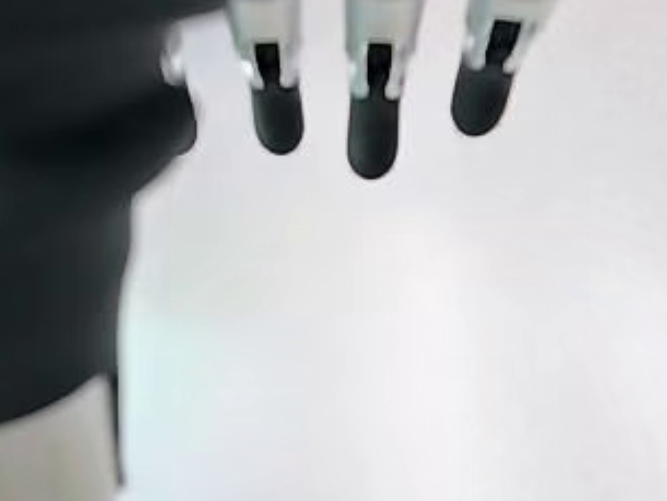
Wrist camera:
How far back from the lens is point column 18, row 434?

82 mm

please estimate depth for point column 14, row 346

77 mm

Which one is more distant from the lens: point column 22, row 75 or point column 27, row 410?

point column 27, row 410

